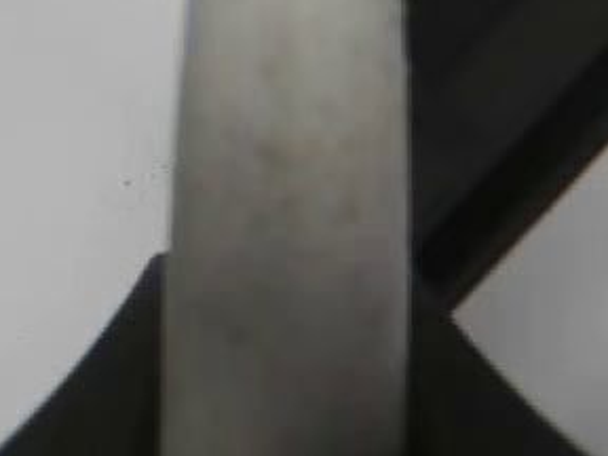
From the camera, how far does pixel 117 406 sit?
0.291 feet

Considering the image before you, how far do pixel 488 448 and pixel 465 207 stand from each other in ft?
0.47

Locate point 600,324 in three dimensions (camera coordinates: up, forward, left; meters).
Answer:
(-0.032, 0.353, -0.099)

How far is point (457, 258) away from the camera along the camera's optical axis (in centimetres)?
22.1

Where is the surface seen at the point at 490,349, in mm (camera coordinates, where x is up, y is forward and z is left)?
(-40, 356, -63)

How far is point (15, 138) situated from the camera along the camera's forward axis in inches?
13.43

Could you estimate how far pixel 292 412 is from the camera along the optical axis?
0.09 m

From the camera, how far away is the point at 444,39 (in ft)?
1.08

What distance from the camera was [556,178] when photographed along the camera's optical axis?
0.21 metres

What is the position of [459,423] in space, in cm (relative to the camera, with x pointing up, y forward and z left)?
(-1.5, 8.5, -1.2)

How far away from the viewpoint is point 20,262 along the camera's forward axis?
0.35 meters

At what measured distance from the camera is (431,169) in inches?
9.42

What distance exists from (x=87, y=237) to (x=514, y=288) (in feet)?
0.47

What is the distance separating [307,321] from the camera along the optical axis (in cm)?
8.5

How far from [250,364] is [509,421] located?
2.1 centimetres
